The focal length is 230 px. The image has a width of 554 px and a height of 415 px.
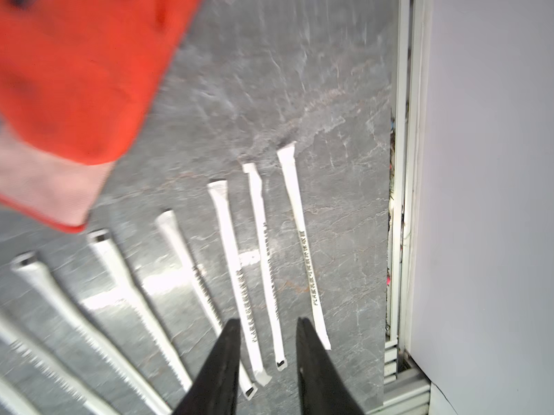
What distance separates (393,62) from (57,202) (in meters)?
0.277

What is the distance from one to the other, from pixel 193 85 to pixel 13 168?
133 mm

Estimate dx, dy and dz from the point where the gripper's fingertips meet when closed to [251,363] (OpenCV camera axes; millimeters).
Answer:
(-25, 115, 169)

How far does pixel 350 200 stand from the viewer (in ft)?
0.746

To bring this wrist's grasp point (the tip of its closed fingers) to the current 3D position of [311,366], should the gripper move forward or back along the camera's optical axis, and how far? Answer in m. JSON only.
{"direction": "back", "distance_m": 0.026}

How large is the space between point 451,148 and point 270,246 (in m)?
0.199

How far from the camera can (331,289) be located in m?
0.259

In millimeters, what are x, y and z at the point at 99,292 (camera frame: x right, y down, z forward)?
(-156, 69, 198)

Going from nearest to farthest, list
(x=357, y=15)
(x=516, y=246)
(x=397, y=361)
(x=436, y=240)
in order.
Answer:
(x=357, y=15)
(x=516, y=246)
(x=436, y=240)
(x=397, y=361)

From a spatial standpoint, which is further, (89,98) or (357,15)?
(357,15)

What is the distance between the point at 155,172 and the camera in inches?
6.88

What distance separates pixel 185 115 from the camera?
0.166 meters

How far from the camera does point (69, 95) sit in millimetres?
138

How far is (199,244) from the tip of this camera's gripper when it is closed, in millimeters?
128

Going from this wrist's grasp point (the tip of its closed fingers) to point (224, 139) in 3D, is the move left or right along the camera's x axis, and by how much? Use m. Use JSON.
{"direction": "left", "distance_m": 0.037}

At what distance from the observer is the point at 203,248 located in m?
0.207

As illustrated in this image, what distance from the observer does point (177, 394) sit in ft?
0.847

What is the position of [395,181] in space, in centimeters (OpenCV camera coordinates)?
(12.6, -2.6, 25.5)

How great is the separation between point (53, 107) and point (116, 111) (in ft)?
0.127

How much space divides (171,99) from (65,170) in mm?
88

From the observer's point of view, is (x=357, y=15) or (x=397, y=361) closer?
(x=357, y=15)

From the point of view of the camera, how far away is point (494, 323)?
256 millimetres

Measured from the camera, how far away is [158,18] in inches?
5.24

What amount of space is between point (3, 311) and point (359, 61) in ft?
1.140

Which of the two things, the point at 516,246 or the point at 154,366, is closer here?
the point at 516,246

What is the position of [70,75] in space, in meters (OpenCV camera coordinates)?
(-0.127, -0.076, 0.135)

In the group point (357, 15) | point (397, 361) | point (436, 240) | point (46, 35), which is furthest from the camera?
point (397, 361)
